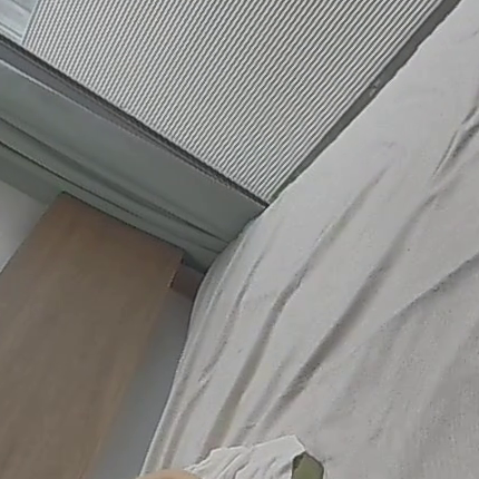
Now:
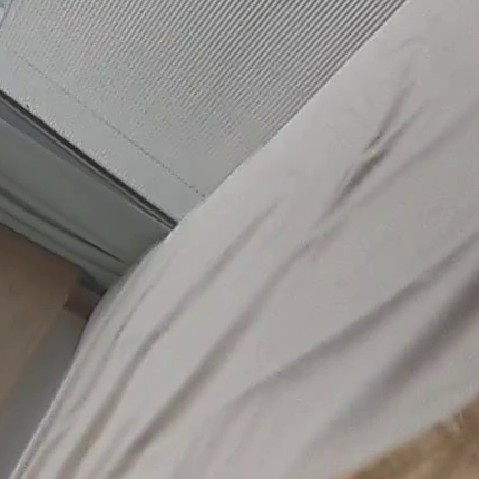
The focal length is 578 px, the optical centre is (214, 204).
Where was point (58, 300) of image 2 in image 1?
[165, 279]
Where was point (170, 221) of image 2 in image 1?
[260, 198]
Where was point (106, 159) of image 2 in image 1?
[200, 147]
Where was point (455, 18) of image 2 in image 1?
out of view
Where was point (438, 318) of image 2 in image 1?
out of view
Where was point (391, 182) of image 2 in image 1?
out of view
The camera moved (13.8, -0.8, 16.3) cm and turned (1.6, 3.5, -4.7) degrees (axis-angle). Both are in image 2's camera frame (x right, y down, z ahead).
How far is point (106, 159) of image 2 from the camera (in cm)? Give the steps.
Match in image 1: (200, 147)
Lens distortion: small
Without the rotation = (200, 147) rotated by (-1.6, -3.5, 4.7) degrees = (169, 161)
Shift in x = 169 - 106 = 63 px
Pixels from centre = 169 - 214 = -45 px
Depth = (focal length * move right - pixels from centre * move ahead) / shift = (578 * 13.8 - (-45) * 16.3) / 63 = (7976.4 - (-733.5)) / 63 = 8709.9 / 63 = 138.3 cm
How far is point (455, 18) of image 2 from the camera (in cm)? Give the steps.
Match in image 1: out of view, so can't triangulate
Depth by eye ~ 63.5 cm
